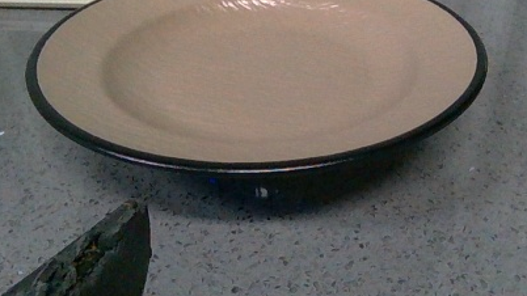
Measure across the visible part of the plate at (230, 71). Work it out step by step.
Real size ~ 20.9 cm
Opposite edges: (26, 72), (485, 72)
Apparent size = 485 - 26 = 459 px
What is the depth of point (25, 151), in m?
0.266
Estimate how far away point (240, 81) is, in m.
0.298
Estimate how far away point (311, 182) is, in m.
0.245
